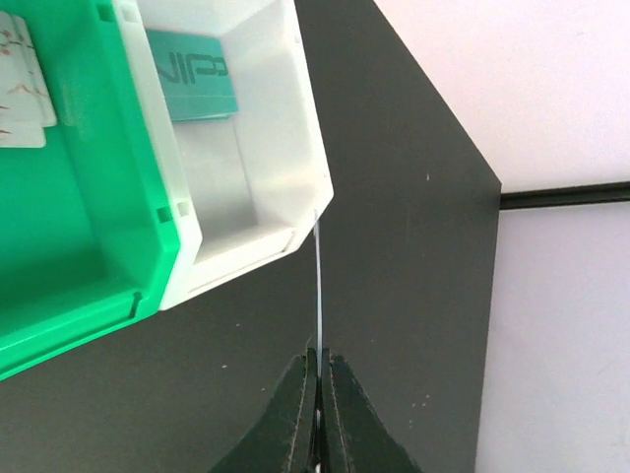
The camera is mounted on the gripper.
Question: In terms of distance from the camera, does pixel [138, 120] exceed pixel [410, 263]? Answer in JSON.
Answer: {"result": false}

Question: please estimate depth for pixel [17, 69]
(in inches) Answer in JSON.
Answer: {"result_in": 7.6}

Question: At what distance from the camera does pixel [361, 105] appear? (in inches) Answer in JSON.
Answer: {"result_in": 17.2}

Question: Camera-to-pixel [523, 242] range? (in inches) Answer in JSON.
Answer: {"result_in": 31.4}

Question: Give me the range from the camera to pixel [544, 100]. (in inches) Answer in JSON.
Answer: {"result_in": 22.0}

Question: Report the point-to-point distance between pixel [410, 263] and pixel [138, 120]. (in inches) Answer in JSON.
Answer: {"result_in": 15.8}

